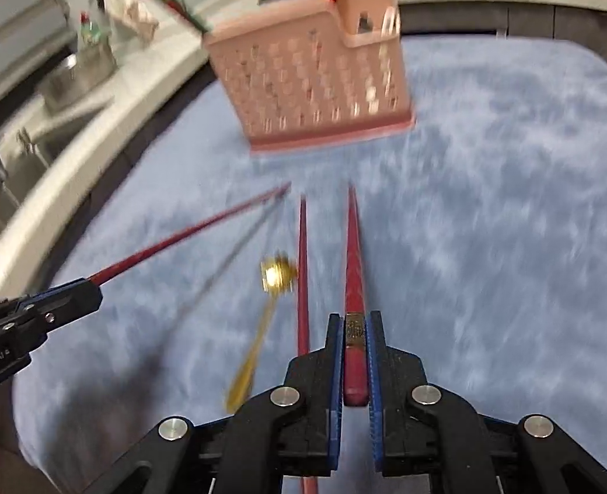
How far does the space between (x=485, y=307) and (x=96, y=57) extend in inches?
39.41

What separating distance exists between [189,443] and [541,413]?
17.6 cm

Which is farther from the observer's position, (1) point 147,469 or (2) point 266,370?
(2) point 266,370

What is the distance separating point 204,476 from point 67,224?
1.658 ft

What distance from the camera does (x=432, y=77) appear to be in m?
0.395

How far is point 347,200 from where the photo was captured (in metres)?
0.297

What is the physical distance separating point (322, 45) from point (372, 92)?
6.7 cm

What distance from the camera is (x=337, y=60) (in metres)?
0.292

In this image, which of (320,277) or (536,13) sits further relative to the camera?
(536,13)

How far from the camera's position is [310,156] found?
13.92 inches

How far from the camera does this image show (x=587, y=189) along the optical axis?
0.720 ft

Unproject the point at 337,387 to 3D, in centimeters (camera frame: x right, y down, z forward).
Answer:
(0.8, 3.6, 8.7)

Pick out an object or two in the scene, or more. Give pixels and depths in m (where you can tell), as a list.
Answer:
- sink (29, 173)
- gold flower-bowled spoon (278, 274): 0.257 m
- holder (312, 76): 0.309 m
- blue cloth (557, 252): 0.200 m

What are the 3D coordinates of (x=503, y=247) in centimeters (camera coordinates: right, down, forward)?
(13.5, 0.1, 22.0)

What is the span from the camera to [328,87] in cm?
31.6

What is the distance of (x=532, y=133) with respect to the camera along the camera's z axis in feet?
0.903

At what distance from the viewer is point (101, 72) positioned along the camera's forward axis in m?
0.774

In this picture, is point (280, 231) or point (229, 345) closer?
point (229, 345)
